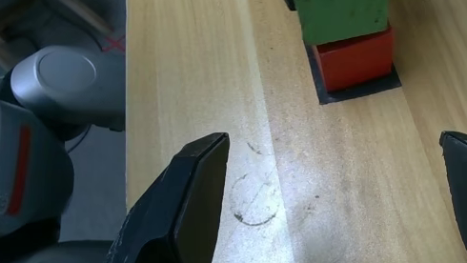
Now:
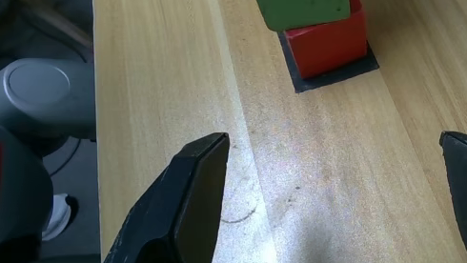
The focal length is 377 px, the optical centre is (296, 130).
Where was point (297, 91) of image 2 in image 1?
[321, 102]
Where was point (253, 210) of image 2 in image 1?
[274, 214]
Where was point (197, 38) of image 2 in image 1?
[227, 44]
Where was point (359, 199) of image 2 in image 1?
[376, 212]
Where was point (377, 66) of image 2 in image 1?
[400, 84]
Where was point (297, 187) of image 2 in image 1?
[317, 195]
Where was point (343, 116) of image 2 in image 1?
[364, 131]
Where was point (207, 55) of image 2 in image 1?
[235, 61]
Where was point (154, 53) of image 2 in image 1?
[184, 56]
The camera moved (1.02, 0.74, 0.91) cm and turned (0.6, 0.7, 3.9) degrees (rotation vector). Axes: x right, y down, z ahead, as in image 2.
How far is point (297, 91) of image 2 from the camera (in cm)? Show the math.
Match in image 1: (321, 102)
Lens distortion: small
With the camera's turn undone = (321, 102) rotated by (-0.6, -0.7, -3.9) degrees = (315, 105)
Shift in x = 315 - 297 = 18 px
Pixels from centre = 315 - 296 = 19 px
Depth = (focal length · move right - pixels from centre · move ahead) / shift = (377 · 1.02 - 19 · 0.91) / 18 = (384.54 - 17.29) / 18 = 367.25 / 18 = 20.4 cm
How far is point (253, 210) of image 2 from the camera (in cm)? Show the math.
Match in image 1: (274, 214)
Lens distortion: small
With the camera's turn undone = (274, 214) rotated by (-0.6, -0.7, -3.9) degrees = (275, 220)
Shift in x = 275 - 253 = 22 px
Pixels from centre = 275 - 296 = -21 px
Depth = (focal length · move right - pixels from centre · move ahead) / shift = (377 · 1.02 - (-21) · 0.91) / 22 = (384.54 - (-19.11)) / 22 = 403.65 / 22 = 18.3 cm
